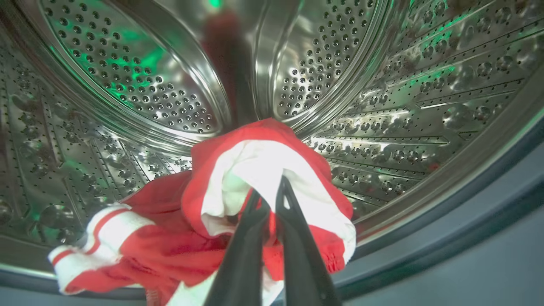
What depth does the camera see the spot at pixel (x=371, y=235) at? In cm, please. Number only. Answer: 15.8
